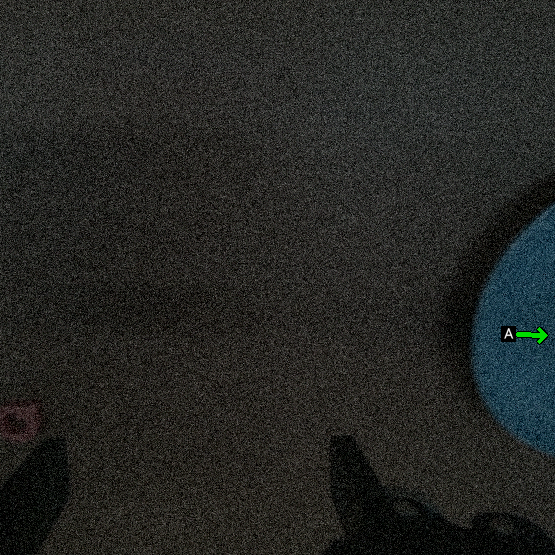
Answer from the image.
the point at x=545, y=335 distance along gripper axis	0.120 m
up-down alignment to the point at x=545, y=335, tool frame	0.009 m up
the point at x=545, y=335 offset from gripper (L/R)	0.215 m to the right
